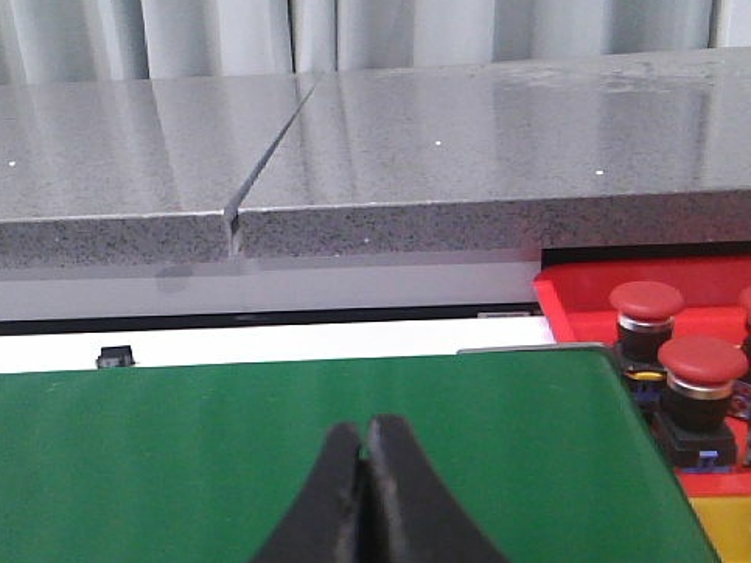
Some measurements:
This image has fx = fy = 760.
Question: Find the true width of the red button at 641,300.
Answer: 3.7 cm

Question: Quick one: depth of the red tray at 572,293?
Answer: 56.1 cm

